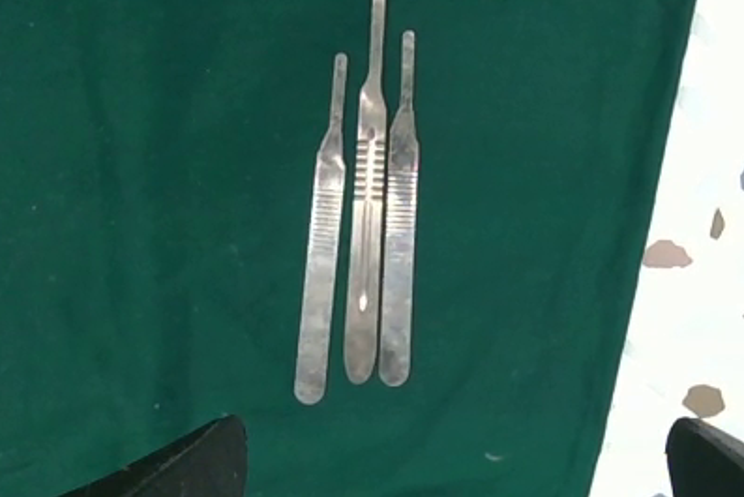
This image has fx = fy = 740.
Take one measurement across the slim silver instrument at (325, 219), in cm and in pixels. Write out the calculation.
True span ~ 12.5 cm
Endpoints: (308, 404), (341, 53)
Span in the image = sqrt((341 - 308)**2 + (404 - 53)**2) = 353 px
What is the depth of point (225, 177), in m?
0.23
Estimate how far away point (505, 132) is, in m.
0.24
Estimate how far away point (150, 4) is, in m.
0.21
